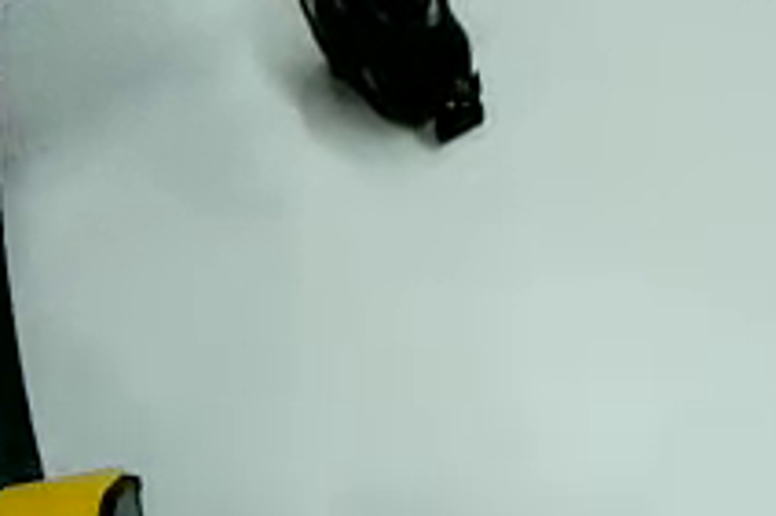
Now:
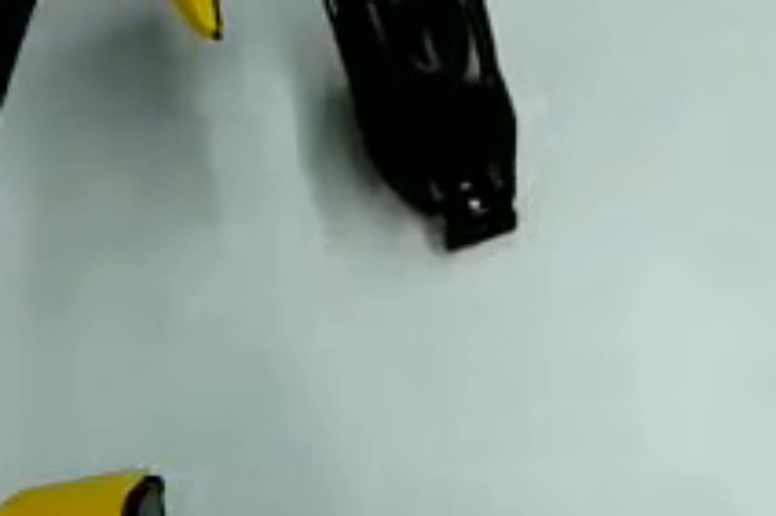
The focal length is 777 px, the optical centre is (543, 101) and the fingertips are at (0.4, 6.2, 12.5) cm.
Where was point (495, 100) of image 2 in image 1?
[453, 34]
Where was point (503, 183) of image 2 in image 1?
[469, 90]
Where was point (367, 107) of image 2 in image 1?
[349, 66]
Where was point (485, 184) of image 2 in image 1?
[455, 92]
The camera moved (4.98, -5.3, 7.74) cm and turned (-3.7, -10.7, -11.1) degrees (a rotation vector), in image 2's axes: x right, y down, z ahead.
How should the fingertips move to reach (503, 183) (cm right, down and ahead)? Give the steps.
Match in image 1: (469, 90)
Lens distortion: small
With the camera's turn undone = (469, 90) rotated by (3.7, 10.7, 11.1) degrees = (622, 40)
Shift in y = 40 - 183 = -143 px
Pixels from centre = 40 - 101 = -61 px
Depth = (focal length * move down - pixels from centre * move ahead) / shift = (777 * (-5.3) - (-61) * 7.74) / (-143) = (-4118.1 - (-472.14)) / (-143) = -3645.96 / (-143) = 25.5 cm
Right of the camera = (x - centre x) * depth / focal length = (503 - 543) * 25.5 / 777 = -1.3 cm
Down from the camera = (y - centre y) * depth / focal length = (183 - 101) * 25.5 / 777 = 2.7 cm
From the fingertips = (right, down, depth) - fingertips = (-1.3, 2.7, 25.5) - (0.4, 6.2, 12.5) = (-1.7, -3.5, 13.0) cm
Between the fingers? no
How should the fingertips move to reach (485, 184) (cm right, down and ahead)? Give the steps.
Match in image 1: (455, 92)
Lens distortion: small
With the camera's turn undone = (455, 92) rotated by (3.7, 10.7, 11.1) degrees = (608, 39)
Shift in y = 39 - 184 = -145 px
Pixels from centre = 39 - 101 = -62 px
Depth = (focal length * move down - pixels from centre * move ahead) / shift = (777 * (-5.3) - (-62) * 7.74) / (-145) = (-4118.1 - (-479.88)) / (-145) = -3638.22 / (-145) = 25.1 cm
Right of the camera = (x - centre x) * depth / focal length = (485 - 543) * 25.1 / 777 = -1.9 cm
Down from the camera = (y - centre y) * depth / focal length = (184 - 101) * 25.1 / 777 = 2.7 cm
From the fingertips = (right, down, depth) - fingertips = (-1.9, 2.7, 25.1) - (0.4, 6.2, 12.5) = (-2.3, -3.5, 12.6) cm
Between the fingers? no
